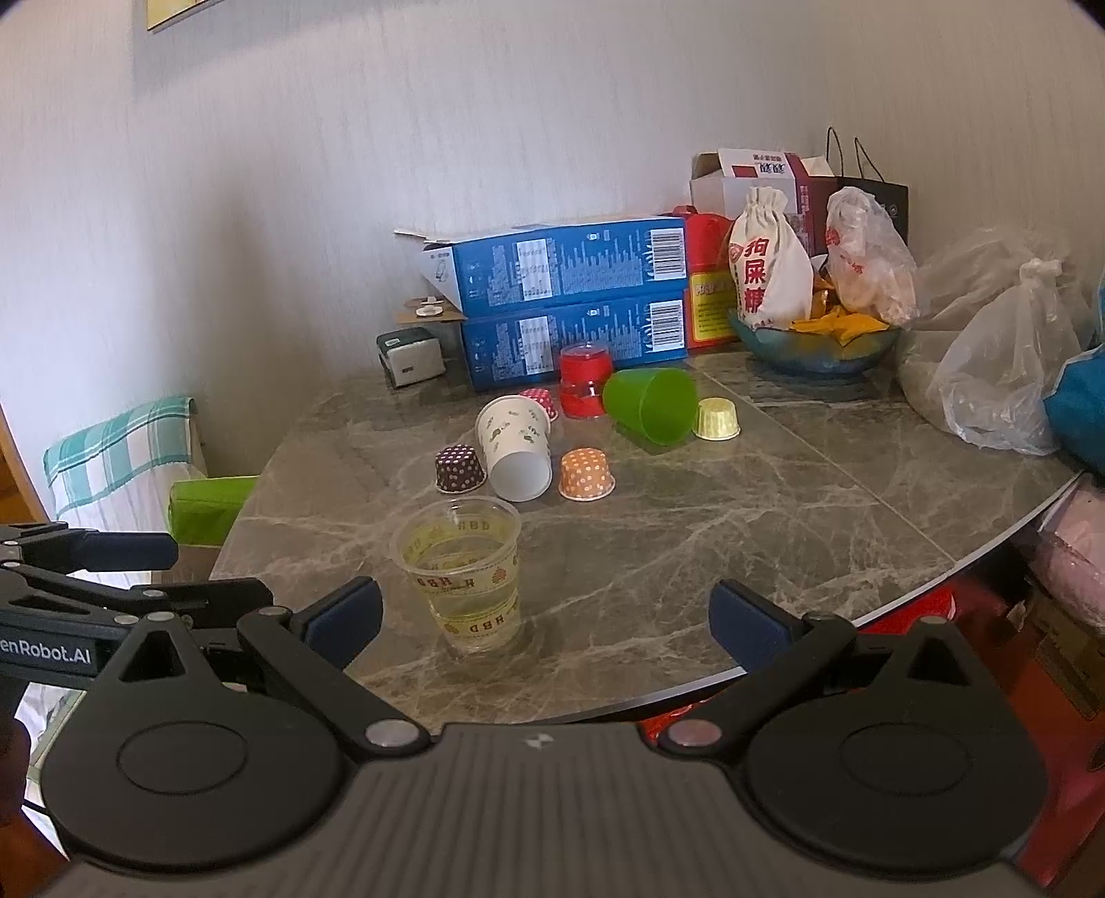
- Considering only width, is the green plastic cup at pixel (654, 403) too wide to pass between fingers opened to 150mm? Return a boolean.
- False
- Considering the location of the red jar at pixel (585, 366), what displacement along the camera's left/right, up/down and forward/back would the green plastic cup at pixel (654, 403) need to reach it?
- 60mm to the left, then 49mm up, then 74mm forward
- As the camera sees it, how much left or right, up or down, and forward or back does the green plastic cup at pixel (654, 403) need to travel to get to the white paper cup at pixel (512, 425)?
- 131mm to the left, then 25mm down, then 42mm back
